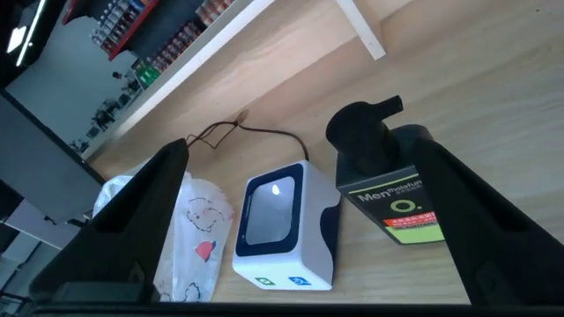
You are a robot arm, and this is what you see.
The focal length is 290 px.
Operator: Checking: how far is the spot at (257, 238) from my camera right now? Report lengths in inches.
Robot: About 11.2 inches.
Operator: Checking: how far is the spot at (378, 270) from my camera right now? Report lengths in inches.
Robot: About 9.6 inches.
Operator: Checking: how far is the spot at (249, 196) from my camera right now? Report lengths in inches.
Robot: About 12.6 inches.
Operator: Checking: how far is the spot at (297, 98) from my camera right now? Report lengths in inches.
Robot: About 20.1 inches.
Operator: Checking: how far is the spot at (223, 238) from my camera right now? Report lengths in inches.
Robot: About 15.4 inches.
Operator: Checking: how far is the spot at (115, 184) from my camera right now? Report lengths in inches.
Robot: About 19.6 inches.
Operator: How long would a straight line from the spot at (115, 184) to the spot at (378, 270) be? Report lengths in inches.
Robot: About 17.8 inches.
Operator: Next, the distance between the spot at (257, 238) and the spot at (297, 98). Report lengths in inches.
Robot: About 11.8 inches.
